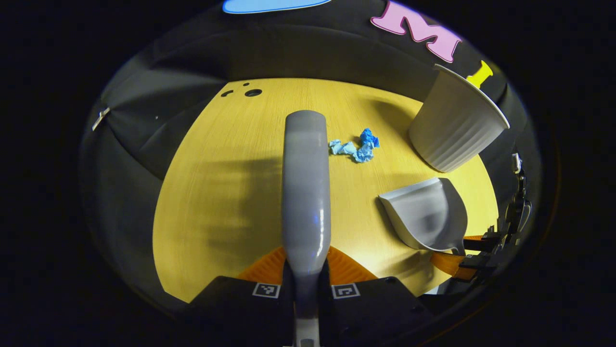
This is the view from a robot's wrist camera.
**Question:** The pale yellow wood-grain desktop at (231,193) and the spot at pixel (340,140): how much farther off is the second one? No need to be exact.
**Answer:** 62 millimetres.

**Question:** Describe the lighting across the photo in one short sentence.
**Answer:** The table is brightly lit with visible shadows, while the edges of the photo are black.

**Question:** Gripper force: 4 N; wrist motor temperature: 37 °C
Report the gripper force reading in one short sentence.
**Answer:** The gripper force is 4 N.

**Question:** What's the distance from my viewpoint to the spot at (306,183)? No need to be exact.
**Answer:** 115 millimetres.

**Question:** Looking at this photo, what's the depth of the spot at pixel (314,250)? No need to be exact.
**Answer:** 100 millimetres.

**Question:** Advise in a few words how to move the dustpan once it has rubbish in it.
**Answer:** Keep it level and move slowly.

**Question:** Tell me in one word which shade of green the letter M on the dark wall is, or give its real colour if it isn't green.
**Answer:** Pink

